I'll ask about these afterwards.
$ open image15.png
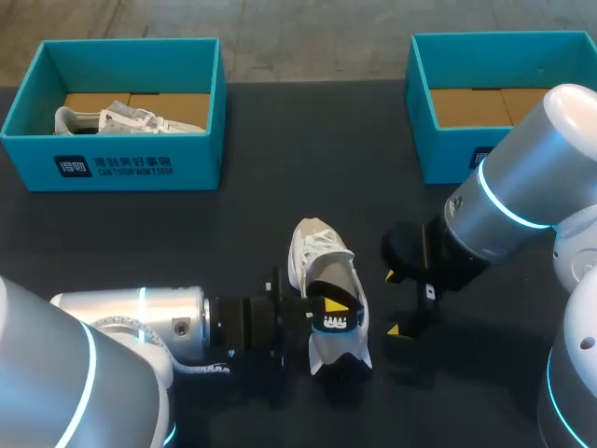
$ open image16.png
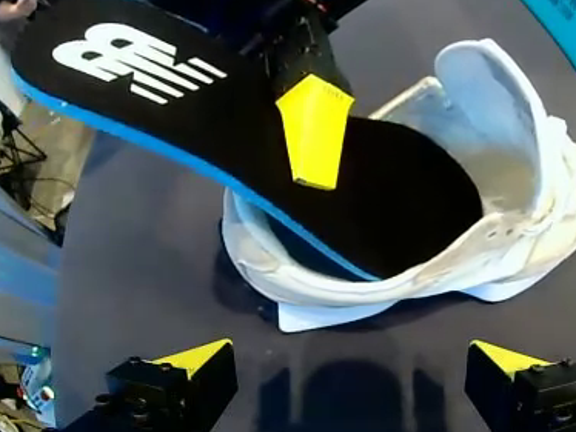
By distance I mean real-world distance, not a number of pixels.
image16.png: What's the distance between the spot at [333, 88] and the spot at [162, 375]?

~11.2 cm

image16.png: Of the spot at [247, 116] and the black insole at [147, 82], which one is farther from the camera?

The spot at [247, 116]

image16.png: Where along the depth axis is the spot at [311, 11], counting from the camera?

~13.1 cm

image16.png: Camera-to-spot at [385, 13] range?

~36.4 cm

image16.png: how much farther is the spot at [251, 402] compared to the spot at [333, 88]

~8.5 cm

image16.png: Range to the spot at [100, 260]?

~27.8 cm

